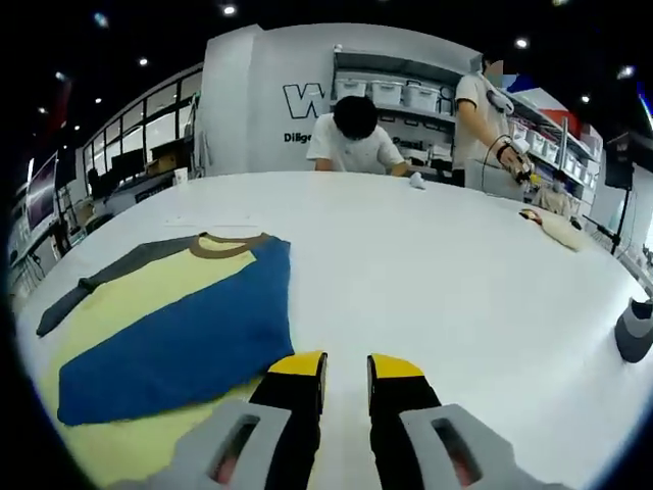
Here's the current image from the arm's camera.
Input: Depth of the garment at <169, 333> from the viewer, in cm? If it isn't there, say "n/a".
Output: Roughly 15.2 centimeters
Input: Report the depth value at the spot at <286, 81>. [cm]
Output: Roughly 185.7 centimeters
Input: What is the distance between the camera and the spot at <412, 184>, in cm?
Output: Roughly 73.6 centimeters
